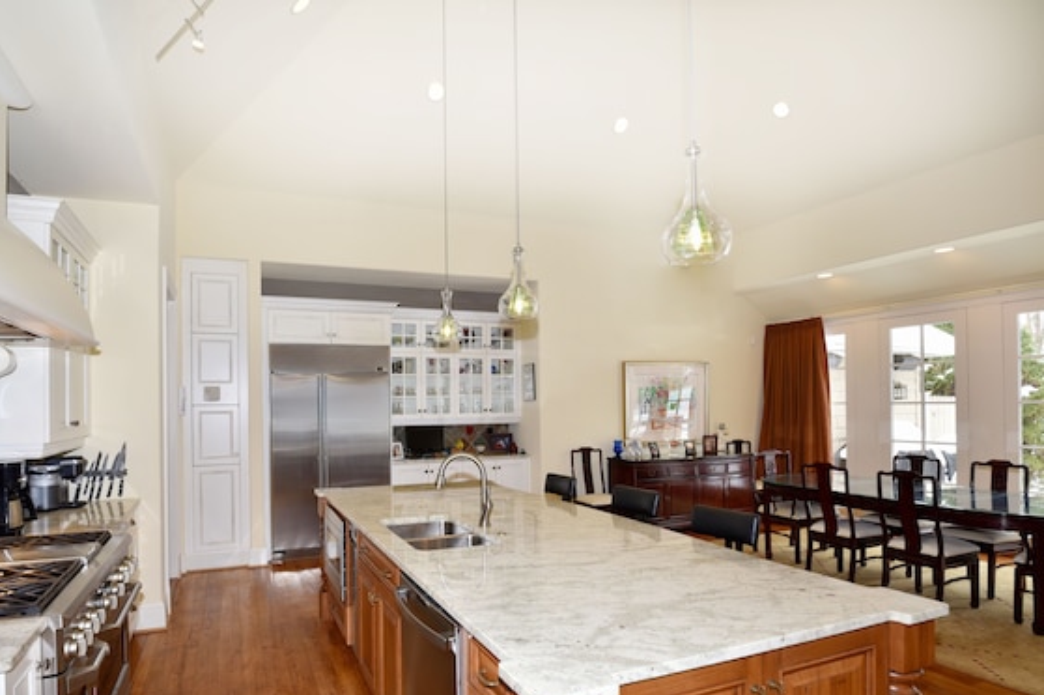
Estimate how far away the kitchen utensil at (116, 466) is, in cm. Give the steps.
Edges: (121, 443), (121, 497)
True size ≈ 32.5 cm
Apparent size = 497 − 443 = 54 px
Focal length ≈ 590 px
Distance = focal length × true size ÷ apparent size = 590 × 32.5 ÷ 54 = 355.1 cm
